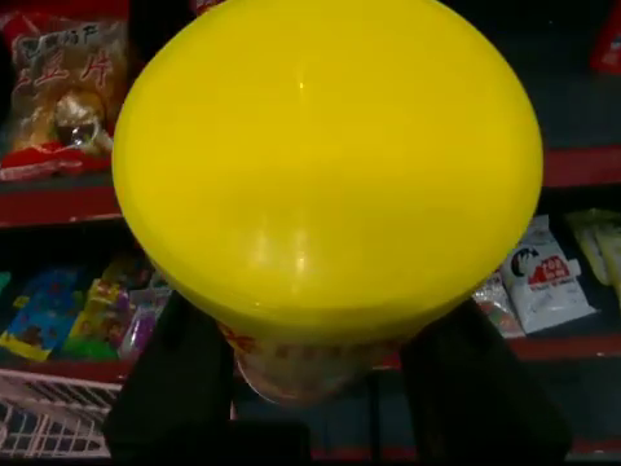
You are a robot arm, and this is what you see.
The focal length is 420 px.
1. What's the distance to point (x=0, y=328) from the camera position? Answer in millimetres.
813 mm
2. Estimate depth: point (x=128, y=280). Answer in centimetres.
86.3 cm
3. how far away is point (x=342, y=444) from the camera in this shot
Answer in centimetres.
101.8 cm
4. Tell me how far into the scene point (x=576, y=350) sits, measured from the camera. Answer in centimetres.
77.8 cm
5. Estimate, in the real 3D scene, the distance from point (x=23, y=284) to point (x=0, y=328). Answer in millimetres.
109 mm
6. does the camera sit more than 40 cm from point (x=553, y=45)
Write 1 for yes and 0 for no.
1
